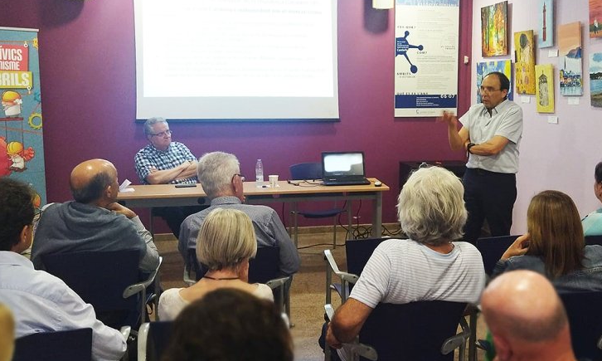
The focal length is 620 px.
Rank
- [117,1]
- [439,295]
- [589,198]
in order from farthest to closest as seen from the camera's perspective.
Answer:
1. [117,1]
2. [589,198]
3. [439,295]

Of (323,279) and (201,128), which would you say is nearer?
(323,279)

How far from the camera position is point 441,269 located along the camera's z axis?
213cm

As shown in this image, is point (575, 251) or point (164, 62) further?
point (164, 62)

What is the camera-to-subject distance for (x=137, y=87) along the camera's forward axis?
5830 millimetres

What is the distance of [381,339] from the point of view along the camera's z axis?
2061mm

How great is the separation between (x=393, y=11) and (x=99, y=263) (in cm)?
453

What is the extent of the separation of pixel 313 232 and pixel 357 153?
1.63m

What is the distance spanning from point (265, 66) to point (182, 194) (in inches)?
79.8

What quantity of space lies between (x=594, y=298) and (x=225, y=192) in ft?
6.21

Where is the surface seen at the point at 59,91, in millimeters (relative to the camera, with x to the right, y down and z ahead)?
(-2220, -815, 5780)

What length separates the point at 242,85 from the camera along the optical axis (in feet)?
19.6

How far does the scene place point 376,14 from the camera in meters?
6.23

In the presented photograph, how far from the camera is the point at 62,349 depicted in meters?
1.76

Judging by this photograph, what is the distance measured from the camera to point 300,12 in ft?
19.8

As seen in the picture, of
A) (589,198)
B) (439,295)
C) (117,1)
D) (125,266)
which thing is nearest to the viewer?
(439,295)

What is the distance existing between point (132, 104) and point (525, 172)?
3686 mm

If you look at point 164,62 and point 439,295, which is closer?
point 439,295

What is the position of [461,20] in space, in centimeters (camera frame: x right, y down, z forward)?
(168, -167, 645)

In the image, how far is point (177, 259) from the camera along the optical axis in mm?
5501

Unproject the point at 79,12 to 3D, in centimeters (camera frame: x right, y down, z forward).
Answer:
(-201, -152, 571)

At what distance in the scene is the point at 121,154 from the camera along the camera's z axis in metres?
5.95

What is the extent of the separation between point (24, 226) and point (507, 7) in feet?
15.9
